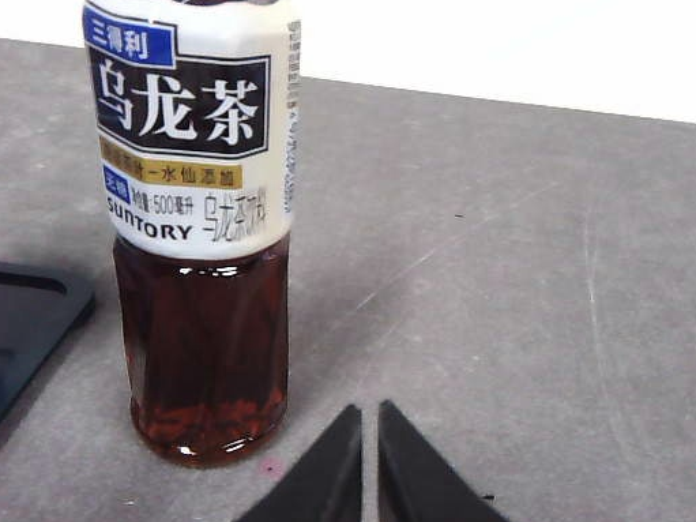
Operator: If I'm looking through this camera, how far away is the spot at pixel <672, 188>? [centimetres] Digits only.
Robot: 52.3
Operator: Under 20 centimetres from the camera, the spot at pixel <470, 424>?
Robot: nope
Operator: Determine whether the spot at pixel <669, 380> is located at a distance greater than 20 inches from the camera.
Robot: nope
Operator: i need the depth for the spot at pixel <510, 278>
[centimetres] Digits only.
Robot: 38.0
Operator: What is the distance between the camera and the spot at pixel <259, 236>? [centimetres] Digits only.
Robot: 19.4
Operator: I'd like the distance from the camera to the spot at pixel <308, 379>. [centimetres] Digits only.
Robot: 28.9
